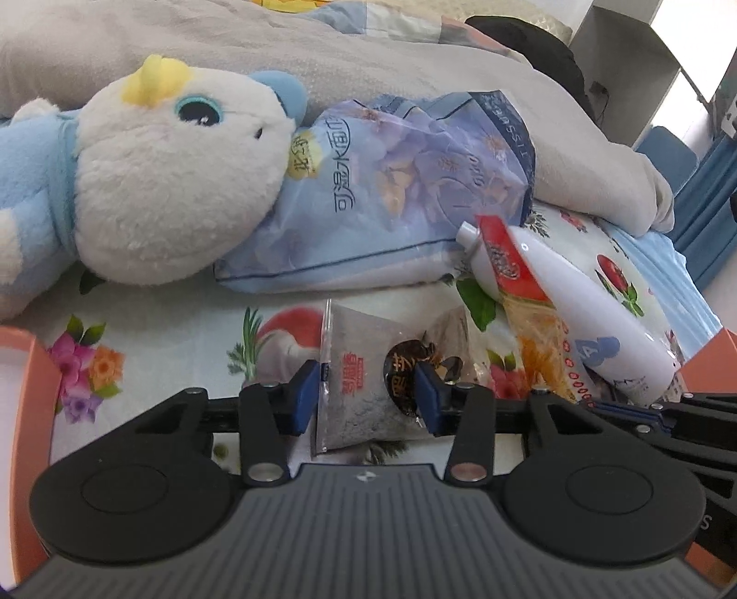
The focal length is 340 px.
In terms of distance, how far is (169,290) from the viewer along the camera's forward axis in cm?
17.2

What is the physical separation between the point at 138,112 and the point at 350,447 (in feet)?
0.572

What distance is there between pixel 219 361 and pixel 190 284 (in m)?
0.052

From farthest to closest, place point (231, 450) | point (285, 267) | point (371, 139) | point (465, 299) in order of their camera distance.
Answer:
point (465, 299) → point (371, 139) → point (285, 267) → point (231, 450)

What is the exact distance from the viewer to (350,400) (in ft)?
0.479

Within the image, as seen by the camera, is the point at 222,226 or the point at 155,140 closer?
the point at 155,140

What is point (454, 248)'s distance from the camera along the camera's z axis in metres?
0.254

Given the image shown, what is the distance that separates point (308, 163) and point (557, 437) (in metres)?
0.174

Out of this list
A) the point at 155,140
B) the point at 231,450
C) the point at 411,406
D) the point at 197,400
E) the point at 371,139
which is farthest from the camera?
the point at 371,139

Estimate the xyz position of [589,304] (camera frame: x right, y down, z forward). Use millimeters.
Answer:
(165, 11, 219)

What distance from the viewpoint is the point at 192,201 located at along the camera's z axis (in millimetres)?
122

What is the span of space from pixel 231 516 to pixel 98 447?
3.9 cm

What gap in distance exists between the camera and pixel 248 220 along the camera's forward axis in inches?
5.88

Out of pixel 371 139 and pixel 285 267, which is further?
pixel 371 139

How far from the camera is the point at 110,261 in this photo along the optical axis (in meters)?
0.117

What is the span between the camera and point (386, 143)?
0.216 meters

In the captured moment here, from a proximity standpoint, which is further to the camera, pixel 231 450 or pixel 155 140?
pixel 231 450

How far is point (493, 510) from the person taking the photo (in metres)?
0.048

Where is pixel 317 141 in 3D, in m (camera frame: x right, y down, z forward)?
(-0.030, -0.086, 0.187)

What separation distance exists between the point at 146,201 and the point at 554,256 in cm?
25.4

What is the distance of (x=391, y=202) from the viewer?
22.7 cm

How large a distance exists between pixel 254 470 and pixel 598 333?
0.251 metres

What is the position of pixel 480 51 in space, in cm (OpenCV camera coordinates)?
(23.8, -50.3, 57.5)
